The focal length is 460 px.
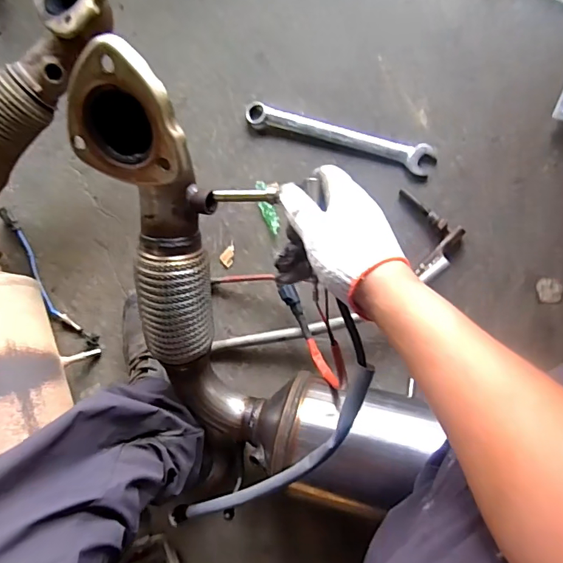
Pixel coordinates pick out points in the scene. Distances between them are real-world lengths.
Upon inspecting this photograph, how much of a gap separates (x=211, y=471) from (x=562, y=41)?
74.7cm

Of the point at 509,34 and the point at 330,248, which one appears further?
the point at 509,34

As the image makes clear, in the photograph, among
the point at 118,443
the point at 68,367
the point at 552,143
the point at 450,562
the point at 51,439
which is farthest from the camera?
the point at 68,367

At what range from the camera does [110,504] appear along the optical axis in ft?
1.37

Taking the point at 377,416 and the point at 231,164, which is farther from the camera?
the point at 231,164

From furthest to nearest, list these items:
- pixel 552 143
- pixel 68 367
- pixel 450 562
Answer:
pixel 68 367 → pixel 552 143 → pixel 450 562

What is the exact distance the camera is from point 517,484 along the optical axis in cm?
26.9

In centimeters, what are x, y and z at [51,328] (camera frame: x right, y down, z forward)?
(-34.4, 6.9, 71.0)

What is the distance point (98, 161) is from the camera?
400 millimetres

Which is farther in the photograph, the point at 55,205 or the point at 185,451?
the point at 55,205

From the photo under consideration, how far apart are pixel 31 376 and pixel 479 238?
0.63m

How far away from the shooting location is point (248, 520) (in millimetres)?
689

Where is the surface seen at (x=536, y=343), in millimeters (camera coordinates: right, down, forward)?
(340, 82, 604)

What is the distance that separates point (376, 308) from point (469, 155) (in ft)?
1.25

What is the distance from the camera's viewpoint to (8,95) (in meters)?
0.56

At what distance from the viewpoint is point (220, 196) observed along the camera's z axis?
17.46 inches

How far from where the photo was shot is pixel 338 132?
25.33 inches

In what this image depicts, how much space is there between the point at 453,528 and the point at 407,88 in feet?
1.79

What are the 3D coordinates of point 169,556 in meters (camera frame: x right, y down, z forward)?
(-0.160, 0.399, 0.684)

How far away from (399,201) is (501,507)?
432 mm

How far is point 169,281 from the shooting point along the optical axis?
469mm

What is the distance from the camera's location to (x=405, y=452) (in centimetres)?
49.7

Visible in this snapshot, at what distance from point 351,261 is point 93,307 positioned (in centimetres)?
50.5
